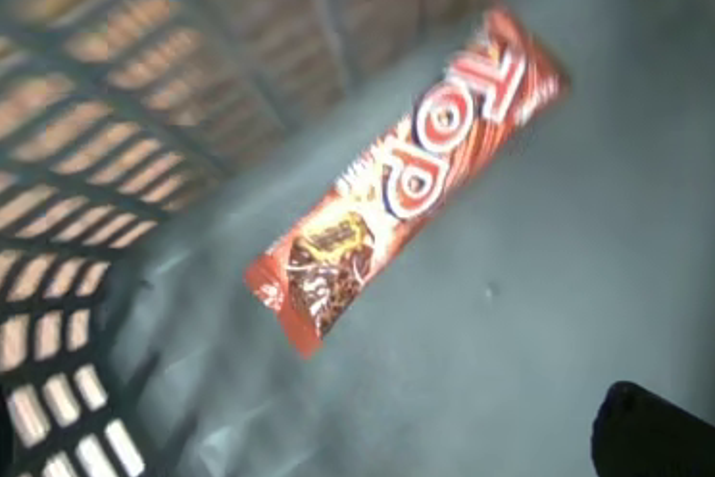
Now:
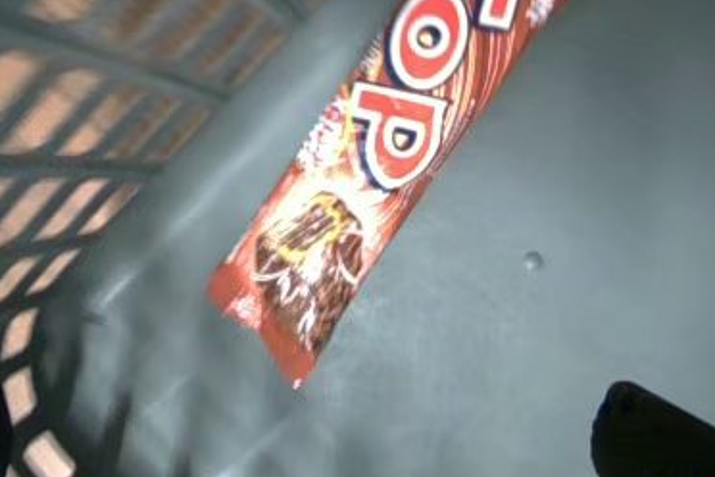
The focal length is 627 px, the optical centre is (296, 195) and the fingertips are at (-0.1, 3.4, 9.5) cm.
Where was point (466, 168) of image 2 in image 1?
[455, 216]
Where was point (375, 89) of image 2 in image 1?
[402, 146]
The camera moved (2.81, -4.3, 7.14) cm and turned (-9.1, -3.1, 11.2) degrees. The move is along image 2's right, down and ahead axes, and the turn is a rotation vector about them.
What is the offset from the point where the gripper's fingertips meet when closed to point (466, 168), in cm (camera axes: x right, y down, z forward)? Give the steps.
Match in image 1: (455, 216)
Lens distortion: small
Corrected for the turn = (455, 216) rotated by (9.1, 3.1, -11.2) degrees = (485, 80)
Parallax in y = 80 - 168 = -88 px
Pixels from centre = 80 - 195 = -115 px
Depth = (focal length * move down - pixels from centre * move ahead) / parallax = (627 * (-4.3) - (-115) * 7.14) / (-88) = (-2696.1 - (-821.1)) / (-88) = -1875 / (-88) = 21.3 cm
Right of the camera = (x - centre x) * depth / focal length = (466 - 296) * 21.3 / 627 = 5.8 cm
Down from the camera = (y - centre y) * depth / focal length = (168 - 195) * 21.3 / 627 = -0.9 cm
From the fingertips = (right, down, depth) - fingertips = (5.8, -0.9, 21.3) - (-0.1, 3.4, 9.5) = (5.9, -4.3, 11.8) cm
Between the fingers? no
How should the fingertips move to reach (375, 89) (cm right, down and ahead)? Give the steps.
Match in image 1: (402, 146)
Lens distortion: small
Corrected for the turn = (402, 146) rotated by (9.1, 3.1, -11.2) degrees = (419, 19)
Parallax in y = 19 - 89 = -70 px
Pixels from centre = 19 - 195 = -176 px
Depth = (focal length * move down - pixels from centre * move ahead) / parallax = (627 * (-4.3) - (-176) * 7.14) / (-70) = (-2696.1 - (-1256.64)) / (-70) = -1439.46 / (-70) = 20.6 cm
Right of the camera = (x - centre x) * depth / focal length = (375 - 296) * 20.6 / 627 = 2.6 cm
Down from the camera = (y - centre y) * depth / focal length = (89 - 195) * 20.6 / 627 = -3.5 cm
From the fingertips = (right, down, depth) - fingertips = (2.6, -3.5, 20.6) - (-0.1, 3.4, 9.5) = (2.7, -6.9, 11.1) cm
Between the fingers? no
